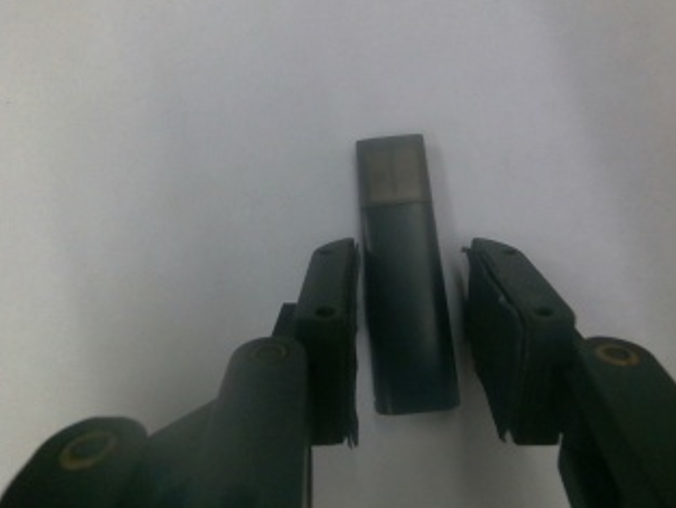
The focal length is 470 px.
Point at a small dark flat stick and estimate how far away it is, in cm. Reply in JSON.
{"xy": [404, 282], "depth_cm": 8.9}
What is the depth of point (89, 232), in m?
0.12
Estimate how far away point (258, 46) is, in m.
0.12
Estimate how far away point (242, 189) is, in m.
0.12
